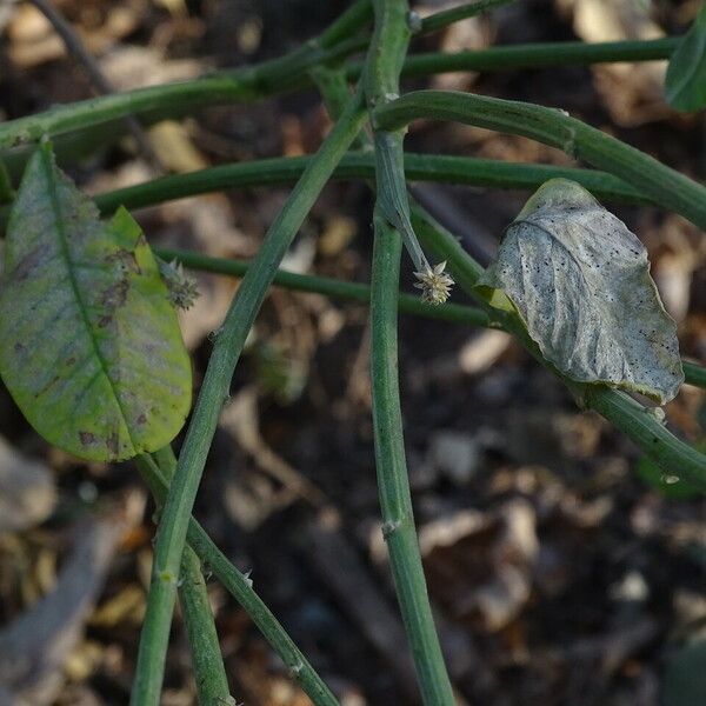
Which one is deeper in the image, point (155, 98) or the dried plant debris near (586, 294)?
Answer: point (155, 98)
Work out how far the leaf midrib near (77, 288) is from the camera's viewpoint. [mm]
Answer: 351
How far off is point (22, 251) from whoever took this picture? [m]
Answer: 0.356
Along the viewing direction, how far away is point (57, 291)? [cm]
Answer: 34.9
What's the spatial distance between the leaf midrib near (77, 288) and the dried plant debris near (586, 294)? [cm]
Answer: 10.4
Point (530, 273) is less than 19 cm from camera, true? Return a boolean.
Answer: False
